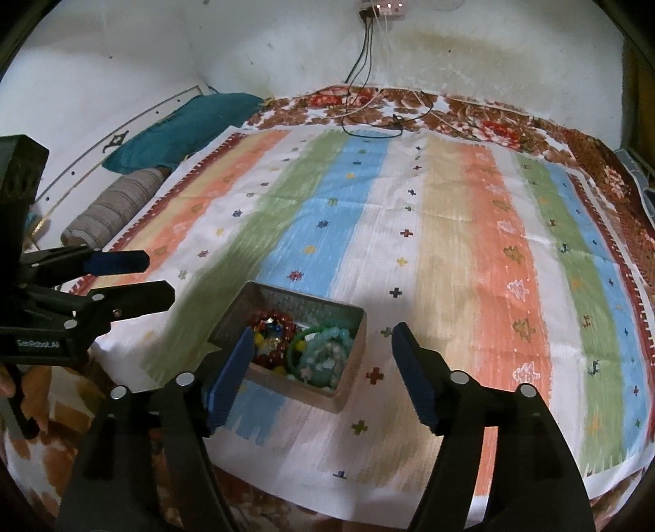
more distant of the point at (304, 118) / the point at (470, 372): the point at (304, 118)
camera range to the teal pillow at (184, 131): 72.5 centimetres
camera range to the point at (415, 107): 74.5 centimetres
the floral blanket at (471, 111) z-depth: 66.9 centimetres
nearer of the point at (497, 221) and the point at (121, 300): the point at (121, 300)
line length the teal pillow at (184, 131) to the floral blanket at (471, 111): 105.0 centimetres
